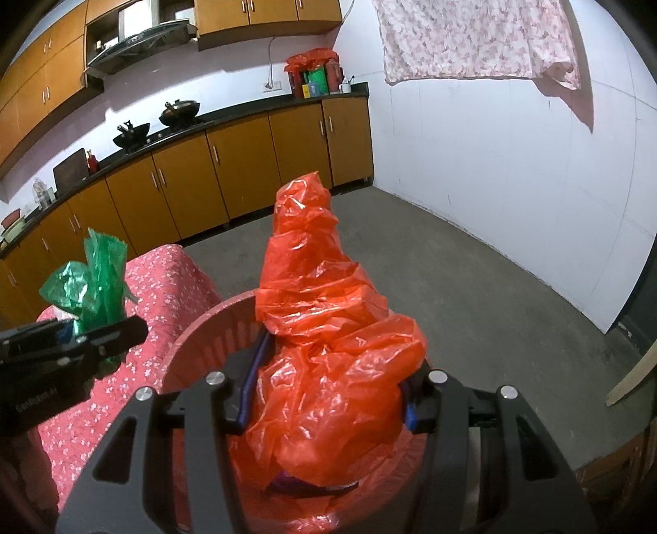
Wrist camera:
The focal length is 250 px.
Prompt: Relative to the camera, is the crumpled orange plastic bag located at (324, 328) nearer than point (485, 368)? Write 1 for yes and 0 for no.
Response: 1

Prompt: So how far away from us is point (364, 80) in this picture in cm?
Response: 145.7 cm

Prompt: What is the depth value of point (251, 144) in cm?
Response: 142.5 cm

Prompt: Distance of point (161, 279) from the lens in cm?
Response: 36.9 cm

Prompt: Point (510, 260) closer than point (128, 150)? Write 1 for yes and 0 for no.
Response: 1

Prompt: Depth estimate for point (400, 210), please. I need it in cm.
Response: 156.0 cm

